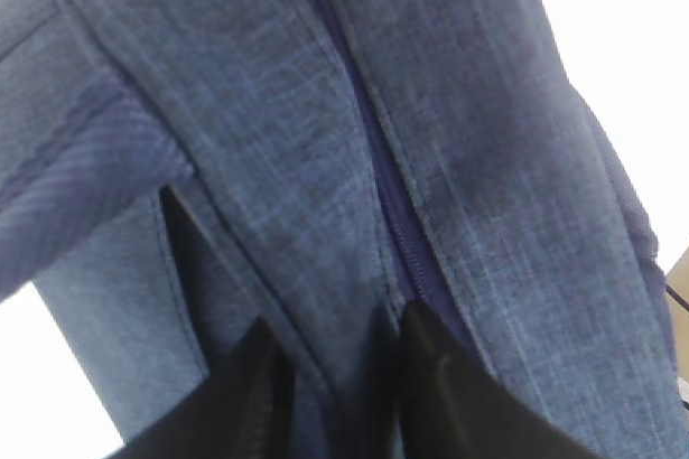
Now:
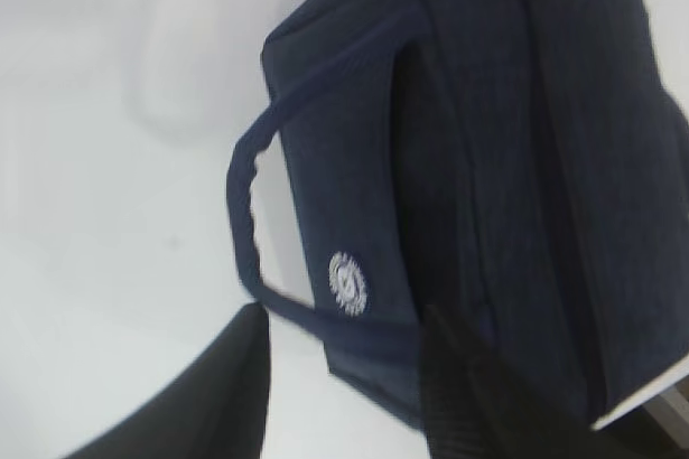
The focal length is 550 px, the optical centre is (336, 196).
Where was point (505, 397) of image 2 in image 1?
on the gripper
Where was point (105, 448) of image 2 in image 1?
on the gripper
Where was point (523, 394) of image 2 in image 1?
on the gripper
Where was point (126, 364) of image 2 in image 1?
out of view
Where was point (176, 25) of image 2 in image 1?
out of view
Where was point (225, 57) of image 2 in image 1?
out of view
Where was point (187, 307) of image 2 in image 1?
out of view
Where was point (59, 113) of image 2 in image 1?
out of view
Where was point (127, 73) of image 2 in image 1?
out of view
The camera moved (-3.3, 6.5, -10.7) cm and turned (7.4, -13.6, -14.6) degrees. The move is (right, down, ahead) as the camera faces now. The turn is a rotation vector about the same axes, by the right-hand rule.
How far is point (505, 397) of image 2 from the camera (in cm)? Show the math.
In image 1: it moves with the camera, so can't triangulate
Depth by eye ≈ 8.1 cm
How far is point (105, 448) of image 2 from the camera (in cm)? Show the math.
In image 1: it moves with the camera, so can't triangulate
Depth by eye ≈ 6.7 cm
